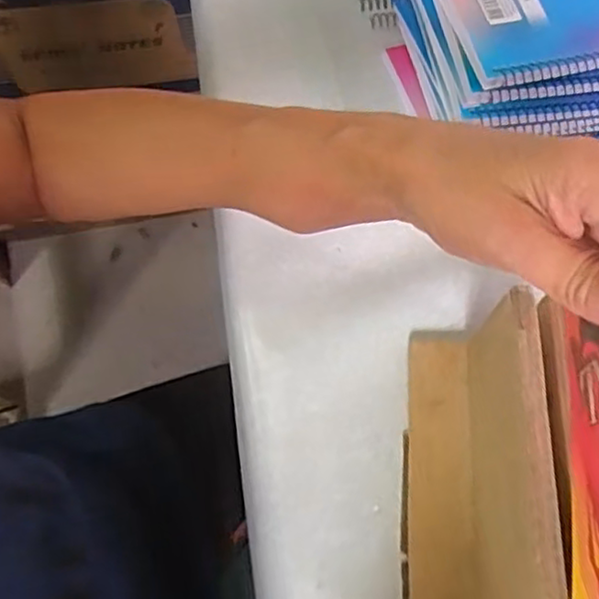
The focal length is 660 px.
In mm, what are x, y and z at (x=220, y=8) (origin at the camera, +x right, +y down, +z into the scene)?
(-67, -246, 533)

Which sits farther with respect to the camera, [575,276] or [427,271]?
[427,271]

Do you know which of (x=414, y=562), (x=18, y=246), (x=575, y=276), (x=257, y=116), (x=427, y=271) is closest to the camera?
(x=575, y=276)

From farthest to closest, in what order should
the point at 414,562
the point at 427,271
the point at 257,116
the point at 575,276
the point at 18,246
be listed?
1. the point at 18,246
2. the point at 427,271
3. the point at 414,562
4. the point at 257,116
5. the point at 575,276

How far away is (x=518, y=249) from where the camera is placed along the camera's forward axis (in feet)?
0.672

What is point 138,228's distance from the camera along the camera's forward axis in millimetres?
1340

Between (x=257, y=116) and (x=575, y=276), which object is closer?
(x=575, y=276)

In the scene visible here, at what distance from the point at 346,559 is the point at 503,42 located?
311 mm

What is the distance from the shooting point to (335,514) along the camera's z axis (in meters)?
0.391

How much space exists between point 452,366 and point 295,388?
0.093 m

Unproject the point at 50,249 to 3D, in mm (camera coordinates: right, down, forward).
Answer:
(-486, -111, 1381)

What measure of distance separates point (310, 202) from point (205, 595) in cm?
35.0

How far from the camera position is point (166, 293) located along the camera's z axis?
1.324 metres

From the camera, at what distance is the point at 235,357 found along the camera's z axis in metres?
0.427

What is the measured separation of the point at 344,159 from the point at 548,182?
3.22 inches

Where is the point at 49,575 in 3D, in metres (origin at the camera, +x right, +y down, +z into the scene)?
(-0.104, 0.113, 0.330)

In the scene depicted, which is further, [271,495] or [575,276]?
[271,495]

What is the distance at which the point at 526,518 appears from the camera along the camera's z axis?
0.285 m

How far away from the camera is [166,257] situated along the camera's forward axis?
133.3 cm

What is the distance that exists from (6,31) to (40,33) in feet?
0.117

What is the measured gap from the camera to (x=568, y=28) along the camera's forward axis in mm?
385

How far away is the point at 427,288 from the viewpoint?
423 mm

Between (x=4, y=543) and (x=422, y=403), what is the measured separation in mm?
211
